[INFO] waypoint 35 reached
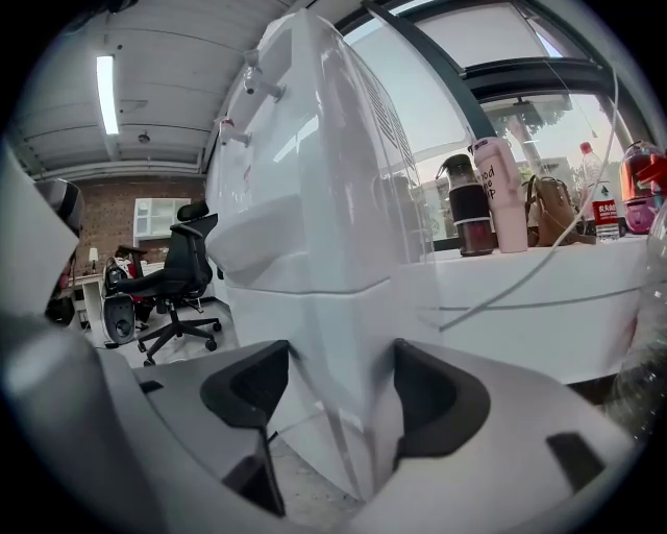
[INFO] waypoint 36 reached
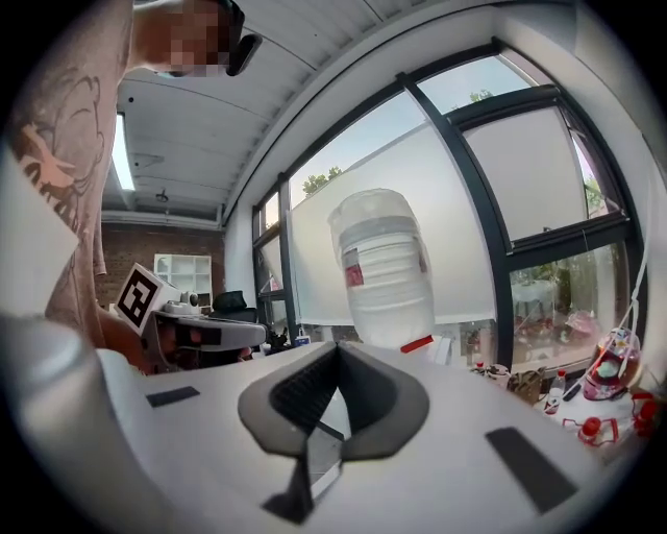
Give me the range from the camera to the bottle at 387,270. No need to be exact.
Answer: 0.37m
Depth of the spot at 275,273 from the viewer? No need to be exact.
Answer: 1.93m
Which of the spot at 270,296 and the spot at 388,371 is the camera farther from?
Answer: the spot at 270,296
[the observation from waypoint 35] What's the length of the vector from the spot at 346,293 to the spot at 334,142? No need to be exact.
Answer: 0.08m
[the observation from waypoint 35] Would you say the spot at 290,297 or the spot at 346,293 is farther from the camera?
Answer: the spot at 290,297
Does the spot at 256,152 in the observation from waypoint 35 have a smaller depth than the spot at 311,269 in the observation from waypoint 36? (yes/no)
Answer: yes
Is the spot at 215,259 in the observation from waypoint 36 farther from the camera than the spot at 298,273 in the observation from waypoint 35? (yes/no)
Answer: yes
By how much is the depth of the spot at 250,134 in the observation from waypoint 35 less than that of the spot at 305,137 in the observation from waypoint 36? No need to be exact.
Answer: 1.12m
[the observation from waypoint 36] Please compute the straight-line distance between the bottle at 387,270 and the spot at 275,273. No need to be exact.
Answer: 1.81m
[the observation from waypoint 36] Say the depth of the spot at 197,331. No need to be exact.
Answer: 0.13m
